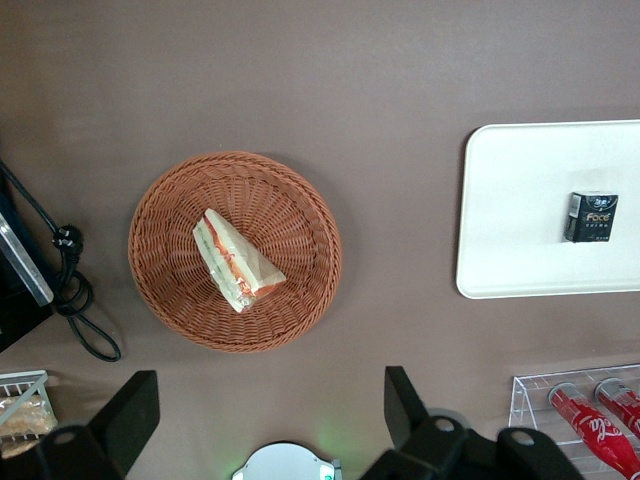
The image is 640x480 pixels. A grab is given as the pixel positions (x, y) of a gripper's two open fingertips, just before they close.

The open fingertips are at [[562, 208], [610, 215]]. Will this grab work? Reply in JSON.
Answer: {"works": true}

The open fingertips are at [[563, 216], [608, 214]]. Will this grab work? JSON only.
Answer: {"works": true}

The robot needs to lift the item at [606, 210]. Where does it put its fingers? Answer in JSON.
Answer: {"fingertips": [[564, 193], [615, 192]]}

